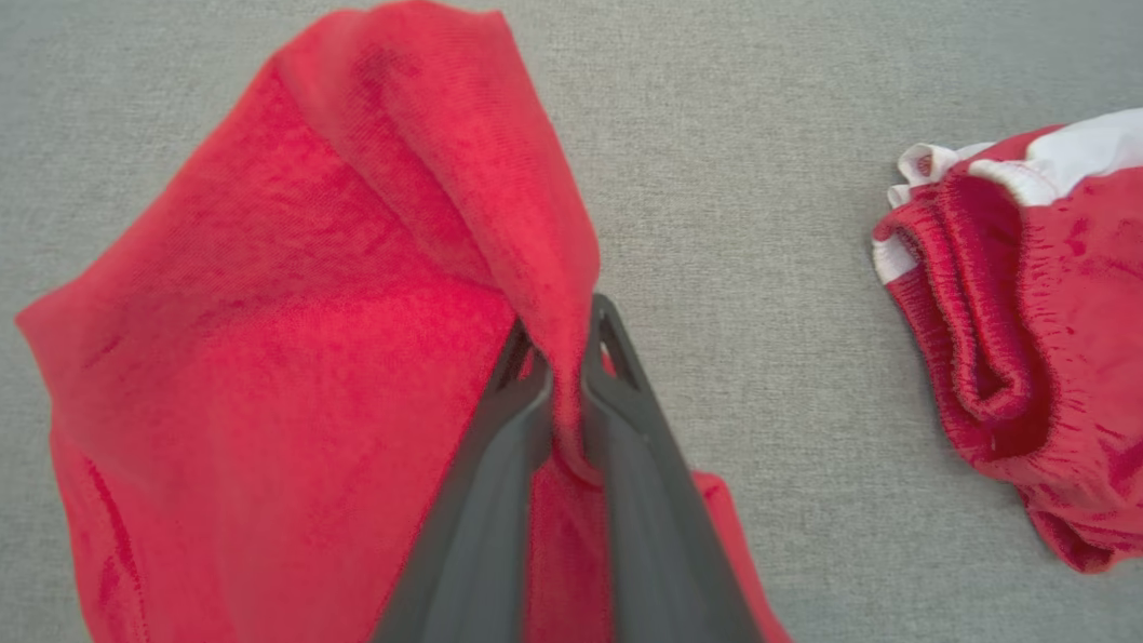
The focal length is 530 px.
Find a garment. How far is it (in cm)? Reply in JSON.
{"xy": [1058, 245], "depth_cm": 16.3}
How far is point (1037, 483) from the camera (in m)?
0.163
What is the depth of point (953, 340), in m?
0.191
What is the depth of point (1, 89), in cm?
24.5
